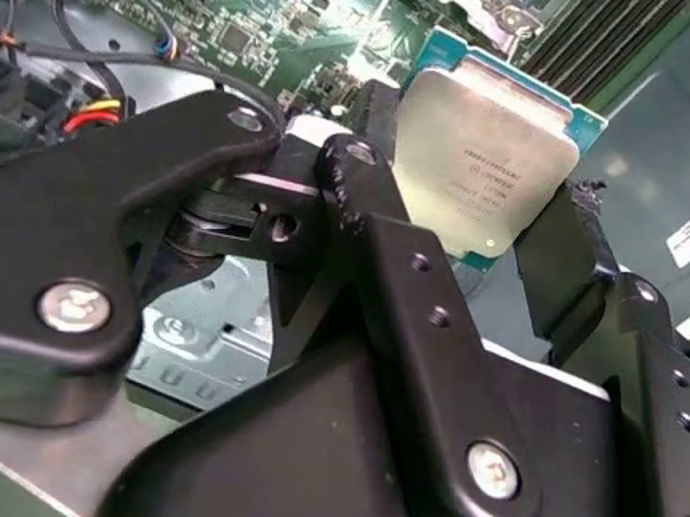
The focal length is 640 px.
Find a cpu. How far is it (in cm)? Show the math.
Location: (481, 156)
Opposite edges: (397, 111), (551, 200)
Apparent size = sqrt((551 - 397)^2 + (200 - 111)^2) = 178 px
Actual size ≈ 4.3 cm
Depth = focal length * actual size / apparent size = 640 * 4.3 / 178 = 15.5 cm
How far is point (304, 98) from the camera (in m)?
0.314
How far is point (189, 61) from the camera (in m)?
0.299
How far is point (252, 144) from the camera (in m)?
0.101
